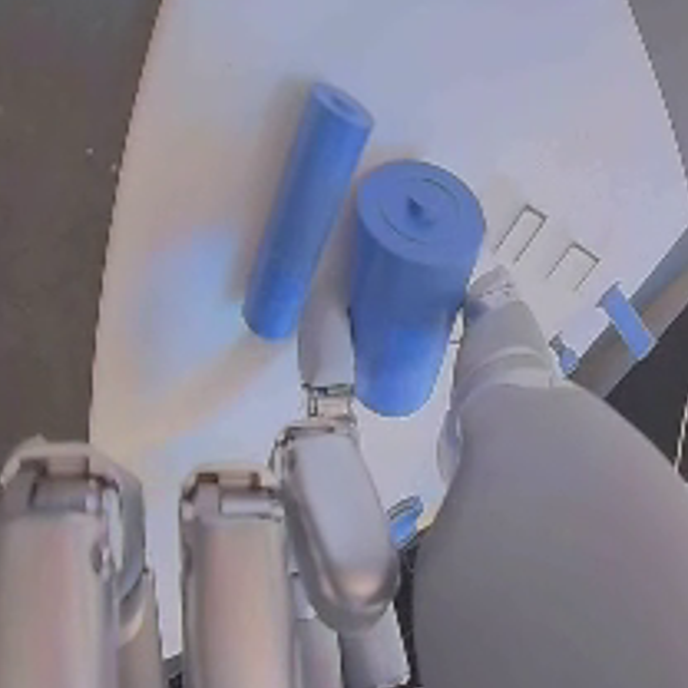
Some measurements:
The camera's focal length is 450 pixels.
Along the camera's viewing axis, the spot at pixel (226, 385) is 0.138 m out.
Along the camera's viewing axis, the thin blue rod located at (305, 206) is 0.093 m out.
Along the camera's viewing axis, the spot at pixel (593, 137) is 0.153 m out.
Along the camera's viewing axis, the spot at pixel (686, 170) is 0.225 m out.
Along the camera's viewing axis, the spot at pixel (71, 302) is 0.097 m out.
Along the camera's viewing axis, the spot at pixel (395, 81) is 0.100 m out.
